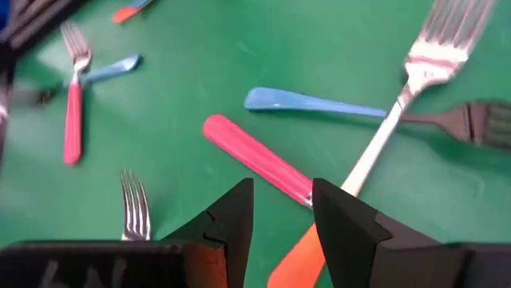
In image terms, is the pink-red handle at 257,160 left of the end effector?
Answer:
Yep
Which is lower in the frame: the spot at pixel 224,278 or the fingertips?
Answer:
The spot at pixel 224,278
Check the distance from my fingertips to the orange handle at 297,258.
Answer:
Roughly 0.049 meters
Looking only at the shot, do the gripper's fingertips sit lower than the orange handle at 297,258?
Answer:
Nope
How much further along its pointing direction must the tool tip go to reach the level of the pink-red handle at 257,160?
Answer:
Roughly 0.053 meters
